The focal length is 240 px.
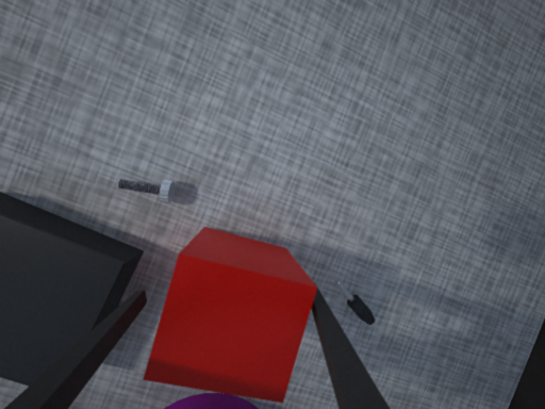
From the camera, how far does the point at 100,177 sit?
0.490 ft

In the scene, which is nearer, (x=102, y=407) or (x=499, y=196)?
(x=102, y=407)

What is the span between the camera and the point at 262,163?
6.38 inches

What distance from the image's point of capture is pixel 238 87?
15.7 centimetres

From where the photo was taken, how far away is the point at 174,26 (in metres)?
0.15

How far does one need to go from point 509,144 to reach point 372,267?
14.4cm

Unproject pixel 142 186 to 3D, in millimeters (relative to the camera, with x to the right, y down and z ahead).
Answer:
(-77, -10, 144)

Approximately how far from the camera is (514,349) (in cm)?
19.9

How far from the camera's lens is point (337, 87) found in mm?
166

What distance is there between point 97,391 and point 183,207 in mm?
131

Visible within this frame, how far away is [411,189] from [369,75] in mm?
86

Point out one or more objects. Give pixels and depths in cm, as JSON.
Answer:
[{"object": "block", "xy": [232, 317], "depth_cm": 9.6}, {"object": "bolt", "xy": [163, 191], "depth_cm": 14.1}, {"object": "box", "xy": [53, 285], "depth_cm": 12.5}, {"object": "plug", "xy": [357, 305], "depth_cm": 16.7}]

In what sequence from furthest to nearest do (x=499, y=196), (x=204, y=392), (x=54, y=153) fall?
(x=499, y=196) > (x=204, y=392) > (x=54, y=153)

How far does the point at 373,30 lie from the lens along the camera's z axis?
0.17m

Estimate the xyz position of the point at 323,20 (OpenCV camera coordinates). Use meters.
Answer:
(0.034, -0.122, 0.162)

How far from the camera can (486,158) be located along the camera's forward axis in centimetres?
18.5

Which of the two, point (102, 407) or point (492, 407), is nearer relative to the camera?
point (102, 407)

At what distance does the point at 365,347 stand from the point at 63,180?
0.23 metres
